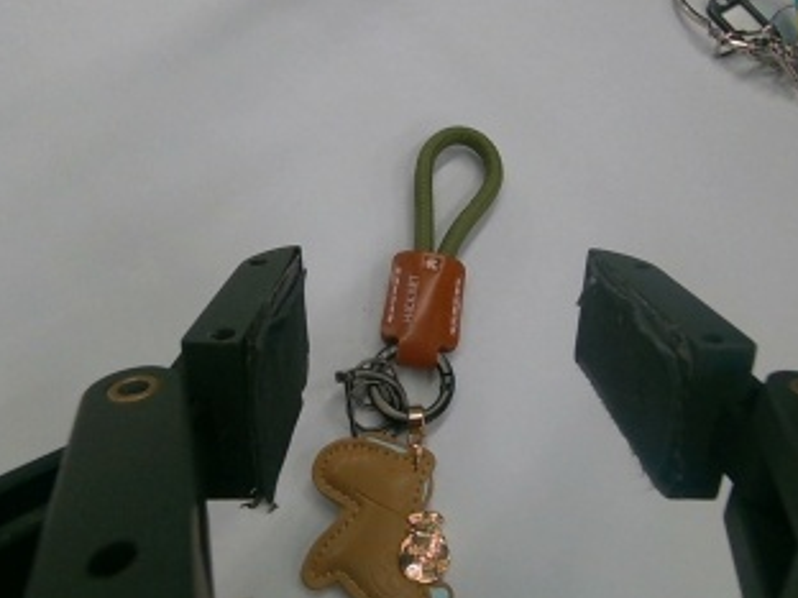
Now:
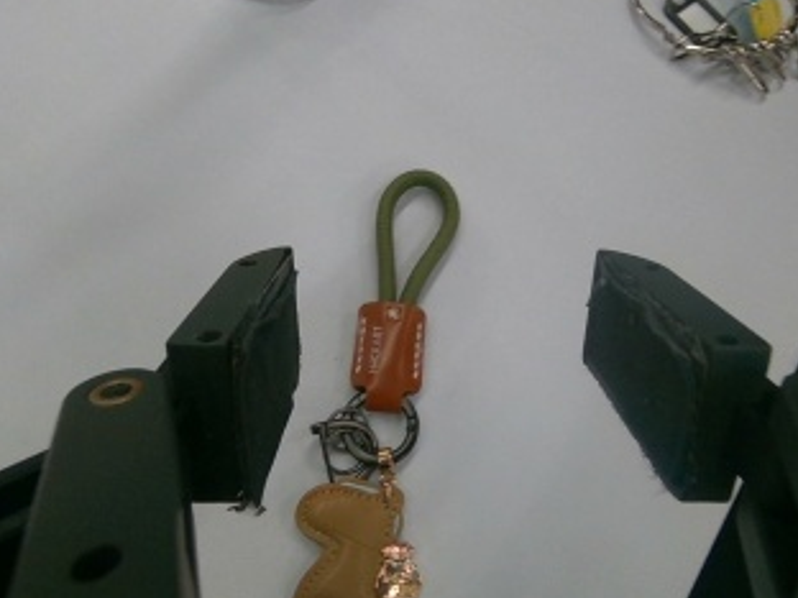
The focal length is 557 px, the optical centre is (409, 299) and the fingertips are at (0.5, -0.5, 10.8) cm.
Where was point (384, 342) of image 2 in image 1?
[420, 292]
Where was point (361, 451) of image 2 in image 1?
[390, 407]
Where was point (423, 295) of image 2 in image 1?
[463, 249]
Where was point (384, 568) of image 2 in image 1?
[410, 538]
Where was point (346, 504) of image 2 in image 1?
[370, 463]
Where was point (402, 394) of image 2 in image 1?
[438, 349]
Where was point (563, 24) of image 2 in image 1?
[608, 10]
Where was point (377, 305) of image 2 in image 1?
[413, 254]
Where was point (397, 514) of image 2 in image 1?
[427, 479]
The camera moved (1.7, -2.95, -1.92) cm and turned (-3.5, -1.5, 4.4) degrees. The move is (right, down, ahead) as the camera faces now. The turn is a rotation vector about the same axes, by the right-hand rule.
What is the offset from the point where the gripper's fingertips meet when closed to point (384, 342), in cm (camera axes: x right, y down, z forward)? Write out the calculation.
Same point in image 1: (420, 292)
Lens distortion: small
With the camera's turn undone = (420, 292) rotated by (3.5, 1.5, -4.4) degrees = (433, 257)
Disparity in y = 257 - 342 = -85 px
Pixels from centre = 257 - 299 = -42 px
Depth = (focal length × move down - pixels from centre × move ahead) / disparity = (557 × (-2.95) - (-42) × (-1.92)) / (-85) = (-1643.15 - 80.64) / (-85) = -1723.79 / (-85) = 20.3 cm
Right of the camera = (x - centre x) × depth / focal length = (384 - 409) × 20.3 / 557 = -0.9 cm
Down from the camera = (y - centre y) × depth / focal length = (342 - 299) × 20.3 / 557 = 1.6 cm
From the fingertips = (right, down, depth) - fingertips = (-0.9, 1.6, 20.3) - (0.5, -0.5, 10.8) = (-1.4, 2.1, 9.5) cm
If I closed now, would that point be between the fingertips? no
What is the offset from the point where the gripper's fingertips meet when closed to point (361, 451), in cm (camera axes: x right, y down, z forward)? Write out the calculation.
Same point in image 1: (390, 407)
Lens distortion: small
With the camera's turn undone = (390, 407) rotated by (3.5, 1.5, -4.4) degrees = (412, 373)
Disparity in y = 373 - 451 = -78 px
Pixels from centre = 373 - 299 = 74 px
Depth = (focal length × move down - pixels from centre × move ahead) / disparity = (557 × (-2.95) - 74 × (-1.92)) / (-78) = (-1643.15 - (-142.08)) / (-78) = -1501.07 / (-78) = 19.2 cm
Right of the camera = (x - centre x) × depth / focal length = (361 - 409) × 19.2 / 557 = -1.7 cm
Down from the camera = (y - centre y) × depth / focal length = (451 - 299) × 19.2 / 557 = 5.2 cm
From the fingertips = (right, down, depth) - fingertips = (-1.7, 5.2, 19.2) - (0.5, -0.5, 10.8) = (-2.2, 5.7, 8.4) cm
If I closed now, would that point be between the fingertips? no
